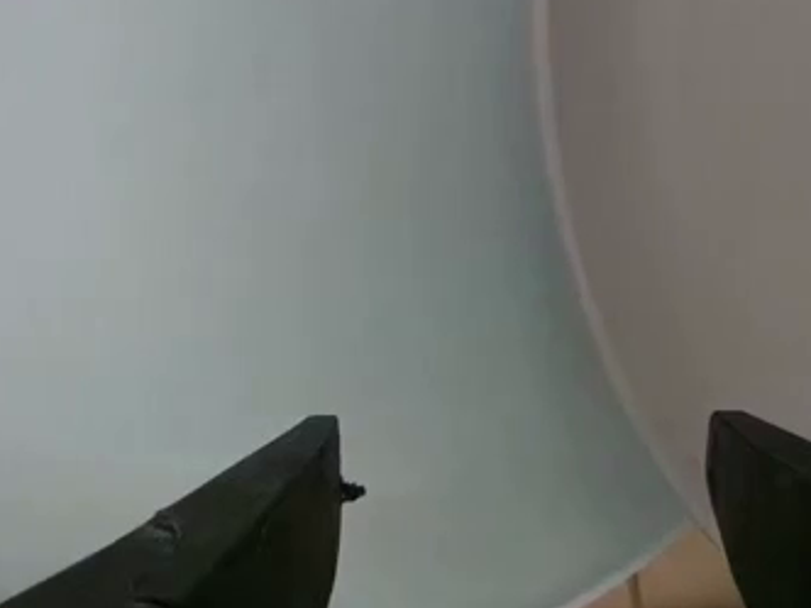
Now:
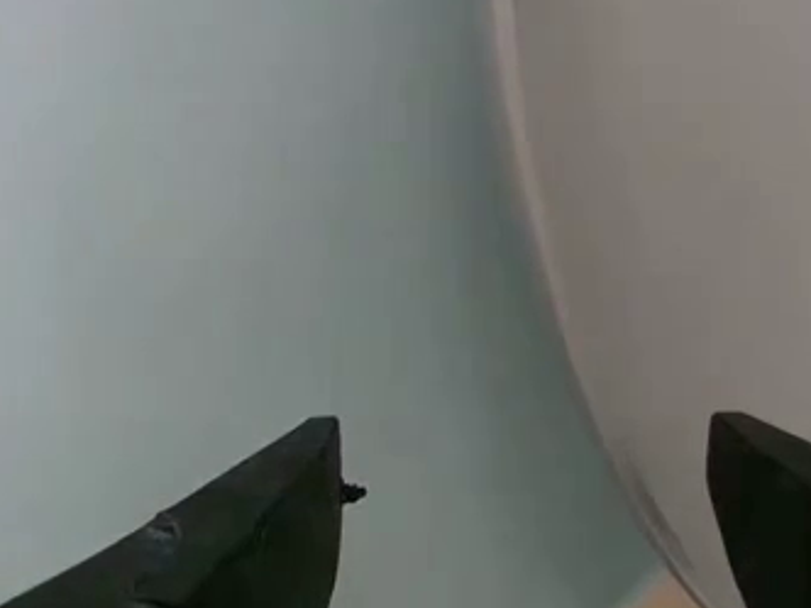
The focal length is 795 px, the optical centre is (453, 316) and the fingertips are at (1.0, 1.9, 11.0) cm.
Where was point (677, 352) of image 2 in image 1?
[706, 345]
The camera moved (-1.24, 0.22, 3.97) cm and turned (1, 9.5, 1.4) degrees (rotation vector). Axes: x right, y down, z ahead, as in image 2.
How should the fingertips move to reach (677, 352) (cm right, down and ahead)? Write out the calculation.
Match in image 1: (706, 345)
Lens distortion: small
With the camera's turn undone = (706, 345) rotated by (-1, -9.5, -1.4) degrees = (568, 353)
Shift in x = 568 - 677 = -109 px
Pixels from centre = 568 - 453 = 115 px
Depth = (focal length * move right - pixels from centre * move ahead) / shift = (795 * (-1.24) - 115 * 3.97) / (-109) = (-985.8 - 456.55) / (-109) = -1442.35 / (-109) = 13.2 cm
Right of the camera = (x - centre x) * depth / focal length = (677 - 453) * 13.2 / 795 = 3.7 cm
Down from the camera = (y - centre y) * depth / focal length = (352 - 316) * 13.2 / 795 = 0.6 cm
From the fingertips = (right, down, depth) - fingertips = (3.7, 0.6, 13.2) - (1.0, 1.9, 11.0) = (2.7, -1.3, 2.2) cm
Would closing now pinch that exact spot? no
